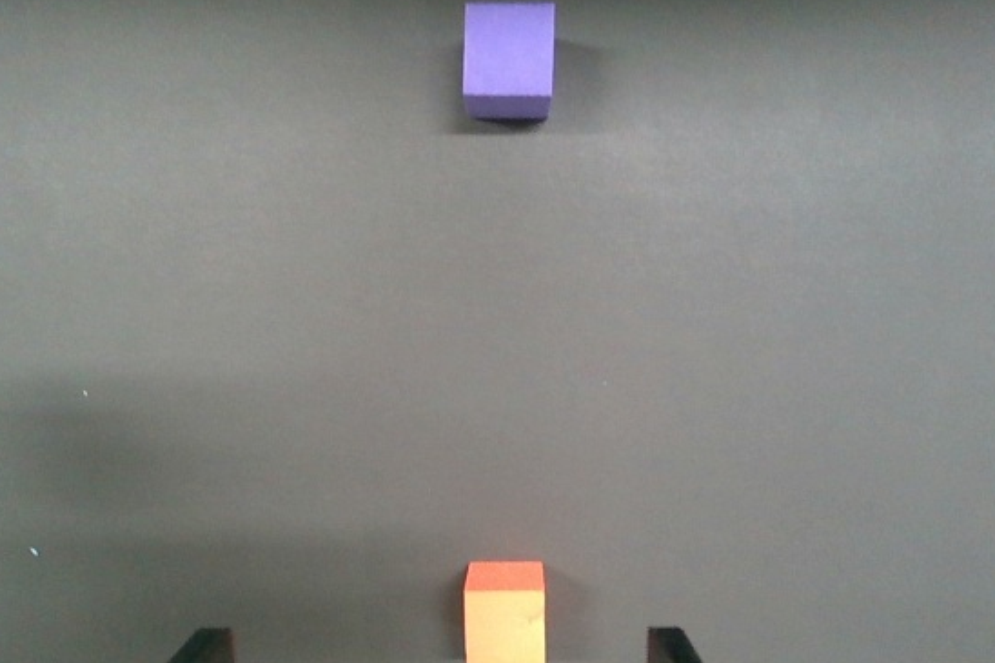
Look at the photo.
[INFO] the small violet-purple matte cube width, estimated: 61 mm.
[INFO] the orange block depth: 533 mm.
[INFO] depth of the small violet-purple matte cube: 477 mm.
